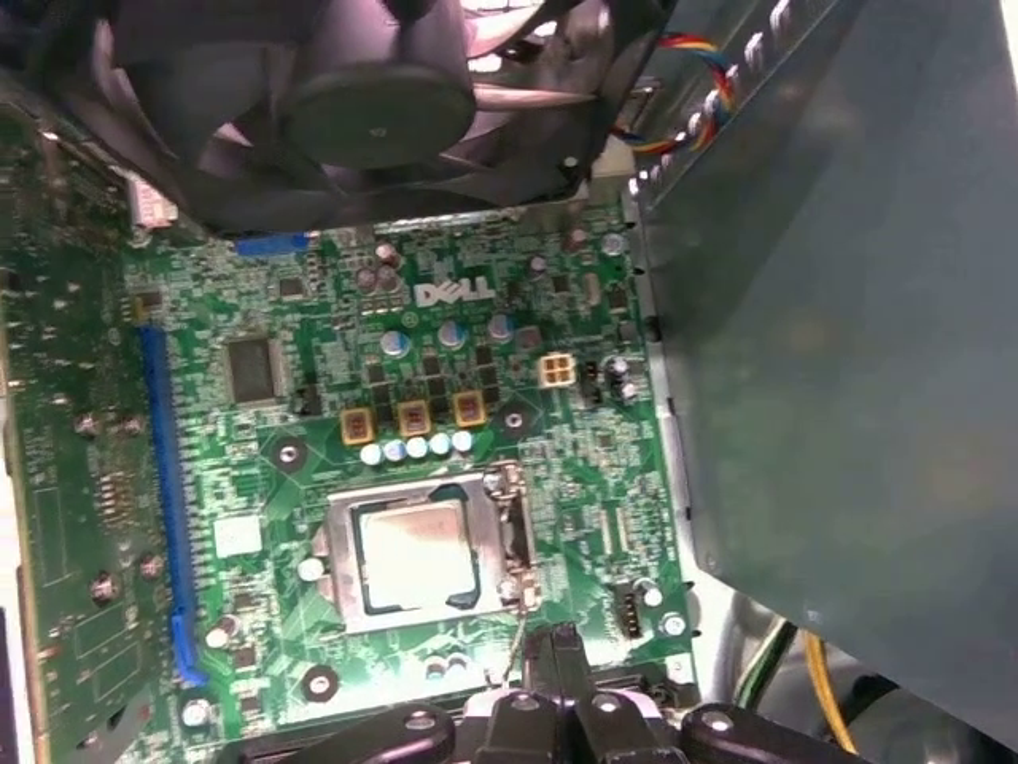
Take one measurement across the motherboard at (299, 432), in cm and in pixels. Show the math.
True size ≈ 17.8 cm
Opposite edges: (20, 458), (654, 400)
Apparent size = √((654 - 20)² + (458 - 400)²) = 637 px
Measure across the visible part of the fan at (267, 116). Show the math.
True size ≈ 9.6 cm
Opposite edges: (75, 116), (613, 116)
Apparent size = 613 - 75 = 538 px
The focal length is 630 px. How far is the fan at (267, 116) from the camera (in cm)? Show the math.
Distance = focal length × true size / apparent size = 630 × 9.6 / 538 = 11.2 cm
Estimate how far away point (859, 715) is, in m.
0.229
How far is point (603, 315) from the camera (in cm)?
22.0
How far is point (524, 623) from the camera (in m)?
0.209
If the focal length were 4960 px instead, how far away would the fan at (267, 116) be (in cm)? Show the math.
Distance = focal length × true size / apparent size = 4960 × 9.6 / 538 = 88.5 cm
